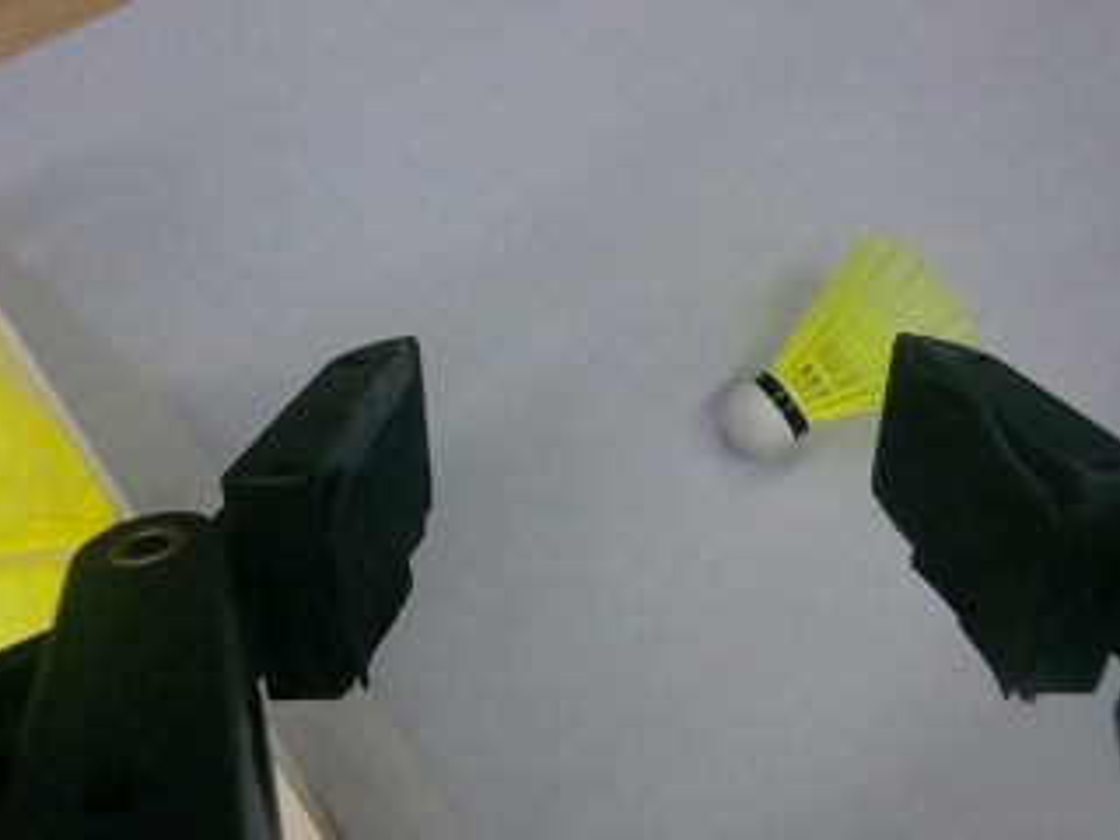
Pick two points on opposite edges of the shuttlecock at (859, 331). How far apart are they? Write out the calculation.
Physical span ≈ 8.5 cm
Edges: (722, 426), (938, 277)
Span in the image = √((938 − 722)² + (426 − 277)²) = 262 px
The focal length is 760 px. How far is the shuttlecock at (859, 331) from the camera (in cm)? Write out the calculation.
Depth = focal length × physical span ÷ span in the image = 760 × 8.5 ÷ 262 = 24.7 cm
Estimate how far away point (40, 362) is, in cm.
11.6
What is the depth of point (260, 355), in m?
0.266
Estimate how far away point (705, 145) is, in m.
0.318
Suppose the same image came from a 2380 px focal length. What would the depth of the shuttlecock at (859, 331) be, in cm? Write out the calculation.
Depth = focal length × physical span ÷ span in the image = 2380 × 8.5 ÷ 262 = 77.2 cm
